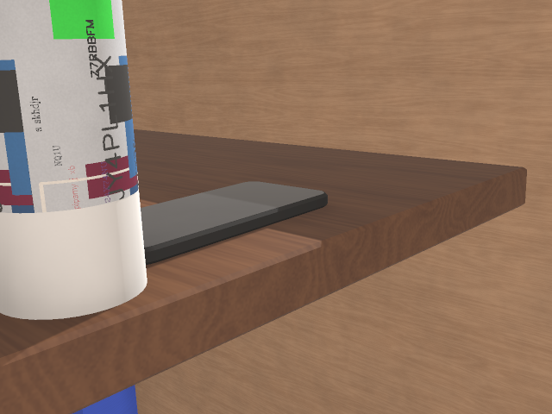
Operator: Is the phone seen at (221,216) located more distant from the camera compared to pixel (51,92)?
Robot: Yes
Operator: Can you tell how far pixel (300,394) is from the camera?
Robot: From the look of it, pixel (300,394) is 108.0cm from the camera.
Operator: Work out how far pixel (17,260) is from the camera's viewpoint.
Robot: The camera sees pixel (17,260) at a depth of 22.4cm.
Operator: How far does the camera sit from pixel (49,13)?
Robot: Along the camera's viewing axis, pixel (49,13) is 20.6cm out.
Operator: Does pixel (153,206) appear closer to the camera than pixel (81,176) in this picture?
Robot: No
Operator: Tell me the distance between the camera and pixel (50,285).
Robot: The camera sees pixel (50,285) at a depth of 22.5cm.
